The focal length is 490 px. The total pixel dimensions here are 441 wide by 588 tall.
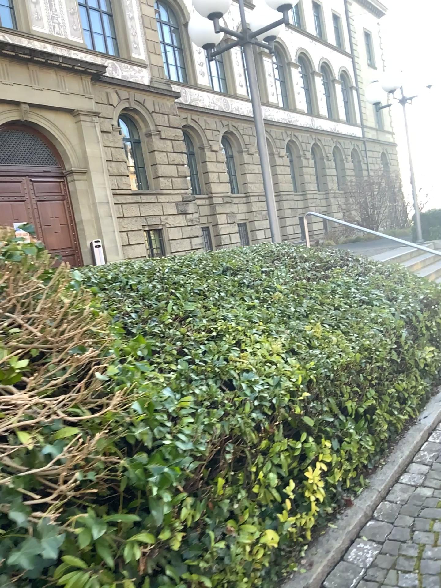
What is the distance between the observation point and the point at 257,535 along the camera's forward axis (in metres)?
2.04

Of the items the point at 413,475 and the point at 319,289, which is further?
the point at 319,289

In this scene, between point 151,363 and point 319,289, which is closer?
point 151,363

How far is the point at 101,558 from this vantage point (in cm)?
154

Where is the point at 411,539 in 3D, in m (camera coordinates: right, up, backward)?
(0.94, -1.24, -2.40)

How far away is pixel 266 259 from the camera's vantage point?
4.30m

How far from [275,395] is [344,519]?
2.66ft

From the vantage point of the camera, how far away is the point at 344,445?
2.80m

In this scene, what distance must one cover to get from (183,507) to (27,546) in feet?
2.08

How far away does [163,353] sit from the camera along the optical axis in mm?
2414

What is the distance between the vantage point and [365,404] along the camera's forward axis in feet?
9.94

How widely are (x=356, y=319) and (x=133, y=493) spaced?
2.17 meters

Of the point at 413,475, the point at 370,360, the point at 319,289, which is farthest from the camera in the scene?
the point at 319,289

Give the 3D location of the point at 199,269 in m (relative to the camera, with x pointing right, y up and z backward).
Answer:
(-0.15, 0.14, -3.64)

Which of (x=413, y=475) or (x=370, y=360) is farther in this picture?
(x=370, y=360)

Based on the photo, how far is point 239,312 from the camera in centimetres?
304

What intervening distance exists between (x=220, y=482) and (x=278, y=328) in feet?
4.04

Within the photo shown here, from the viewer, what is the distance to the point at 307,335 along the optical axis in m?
3.08

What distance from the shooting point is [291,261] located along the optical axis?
439cm

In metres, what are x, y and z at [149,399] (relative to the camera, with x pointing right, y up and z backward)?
(-0.26, -0.41, -1.78)

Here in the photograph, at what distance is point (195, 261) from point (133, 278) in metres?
0.81

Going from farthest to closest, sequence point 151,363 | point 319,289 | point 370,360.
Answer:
point 319,289, point 370,360, point 151,363

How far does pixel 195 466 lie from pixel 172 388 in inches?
13.7
